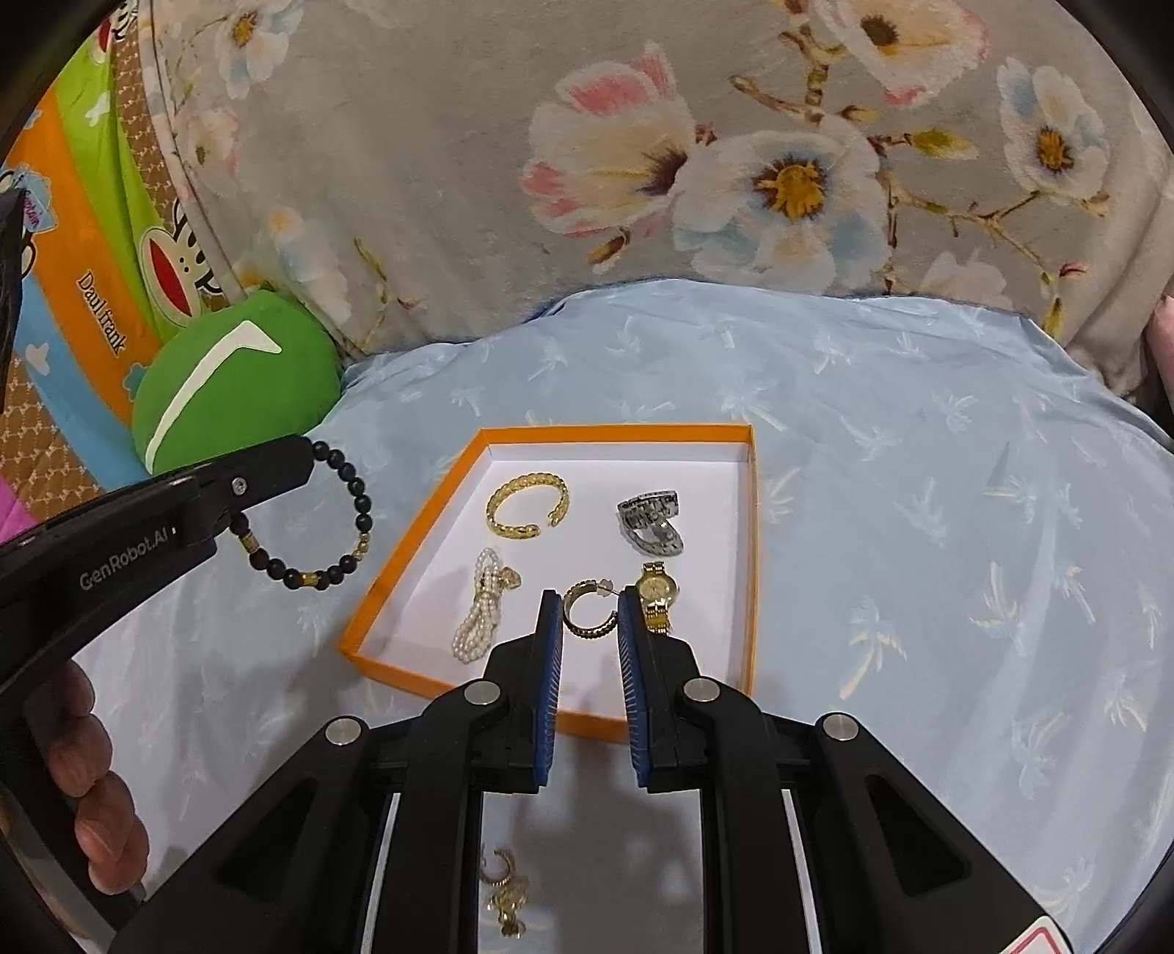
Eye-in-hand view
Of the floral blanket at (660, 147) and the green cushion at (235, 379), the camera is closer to the floral blanket.
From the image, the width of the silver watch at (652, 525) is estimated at 1.2 in.
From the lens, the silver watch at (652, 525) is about 10.6 in away.
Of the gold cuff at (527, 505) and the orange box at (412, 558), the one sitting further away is the gold cuff.
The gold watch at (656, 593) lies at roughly 9.2 in from the camera.
